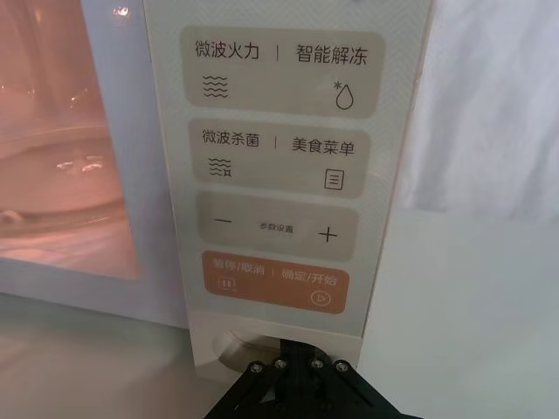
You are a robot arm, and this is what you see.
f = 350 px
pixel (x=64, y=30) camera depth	405 mm.
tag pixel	Can't see any tag.
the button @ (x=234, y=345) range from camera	160 mm.
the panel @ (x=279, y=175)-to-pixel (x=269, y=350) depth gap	48 mm.
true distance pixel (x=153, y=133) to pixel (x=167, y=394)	144 mm.
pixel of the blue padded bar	No blue padded bar visible.
